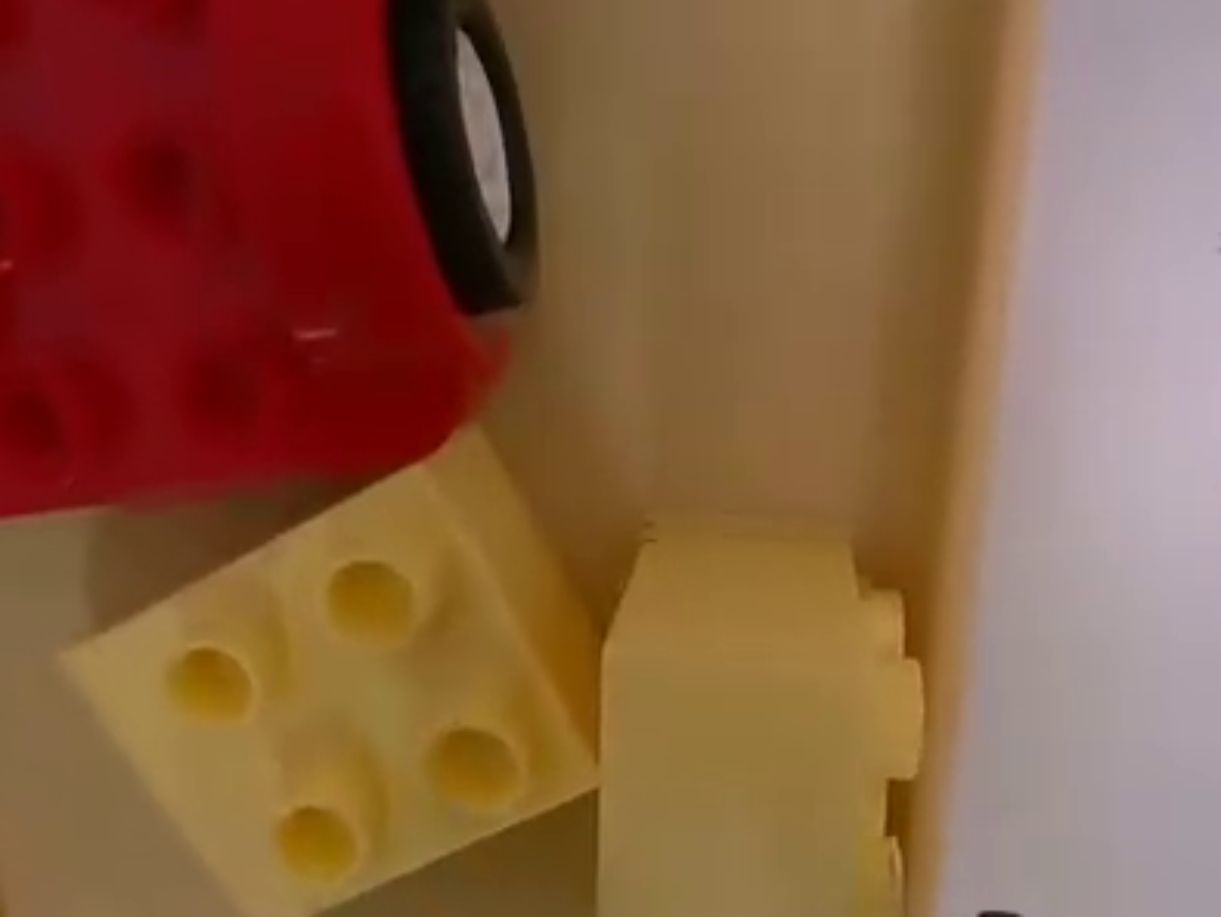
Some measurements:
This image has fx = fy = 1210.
- the square pale-yellow plastic block located at [416, 670] depth value: 104mm.
- the curved-ended pale-yellow plastic block located at [729, 803] to the square pale-yellow plastic block located at [416, 670] dist: 30mm.
- sensor-to-curved-ended pale-yellow plastic block located at [729, 803] distance: 92mm.
- the square pale-yellow plastic block located at [416, 670] - width: 42mm.
